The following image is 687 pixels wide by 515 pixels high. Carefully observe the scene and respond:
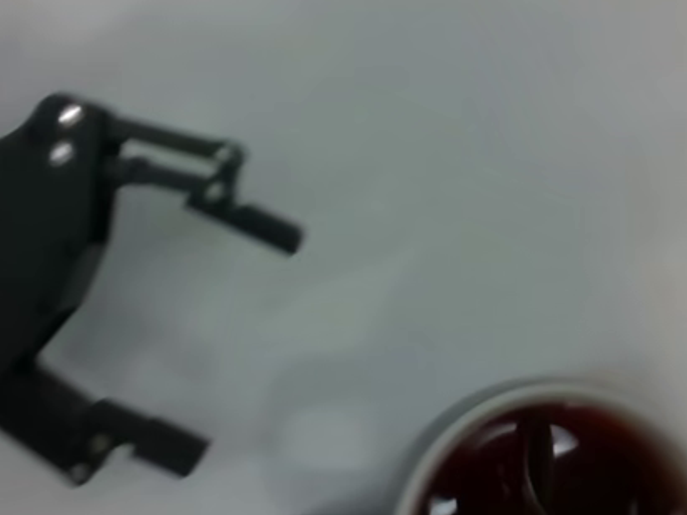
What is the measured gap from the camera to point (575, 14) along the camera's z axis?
35.1cm

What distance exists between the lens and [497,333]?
1.085ft

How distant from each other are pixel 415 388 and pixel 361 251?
49 millimetres

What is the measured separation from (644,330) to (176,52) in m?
0.188

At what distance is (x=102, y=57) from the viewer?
36.7 cm

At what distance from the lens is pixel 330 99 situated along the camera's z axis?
0.354m

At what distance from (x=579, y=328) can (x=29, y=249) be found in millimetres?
172

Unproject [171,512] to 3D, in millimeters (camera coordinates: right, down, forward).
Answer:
(-55, 81, 328)

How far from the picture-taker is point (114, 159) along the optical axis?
10.73 inches

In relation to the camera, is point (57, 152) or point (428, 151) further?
point (428, 151)

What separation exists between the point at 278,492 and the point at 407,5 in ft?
0.569

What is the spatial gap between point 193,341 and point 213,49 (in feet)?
0.346

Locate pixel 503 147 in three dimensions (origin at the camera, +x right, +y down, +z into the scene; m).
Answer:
(0.055, -0.037, 0.344)

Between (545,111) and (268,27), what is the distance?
0.338ft

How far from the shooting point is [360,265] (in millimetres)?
340

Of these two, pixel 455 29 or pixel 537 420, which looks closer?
pixel 537 420

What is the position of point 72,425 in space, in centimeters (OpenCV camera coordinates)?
(-7.4, 4.6, 28.1)

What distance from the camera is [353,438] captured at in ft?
1.074

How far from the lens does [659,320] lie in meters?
0.326

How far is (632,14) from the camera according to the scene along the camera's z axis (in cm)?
34.9

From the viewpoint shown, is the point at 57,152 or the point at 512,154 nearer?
the point at 57,152
